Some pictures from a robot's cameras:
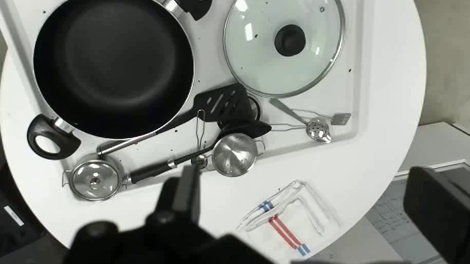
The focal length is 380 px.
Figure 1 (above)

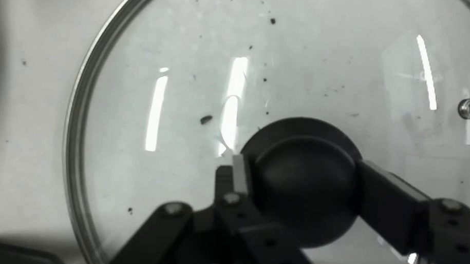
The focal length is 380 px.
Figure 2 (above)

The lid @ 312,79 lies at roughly 8.6 in from the camera.
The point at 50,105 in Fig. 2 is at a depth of 9.1 in.
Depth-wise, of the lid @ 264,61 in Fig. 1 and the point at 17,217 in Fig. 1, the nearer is the lid @ 264,61 in Fig. 1.
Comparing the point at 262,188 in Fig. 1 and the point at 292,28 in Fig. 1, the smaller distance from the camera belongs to the point at 292,28 in Fig. 1.
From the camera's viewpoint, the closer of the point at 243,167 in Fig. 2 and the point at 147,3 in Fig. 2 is the point at 243,167 in Fig. 2.
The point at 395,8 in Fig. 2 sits 8.3 in from the camera.
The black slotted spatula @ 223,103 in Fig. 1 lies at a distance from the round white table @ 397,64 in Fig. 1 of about 15.9 in.
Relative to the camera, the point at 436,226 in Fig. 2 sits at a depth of 4.3 in.
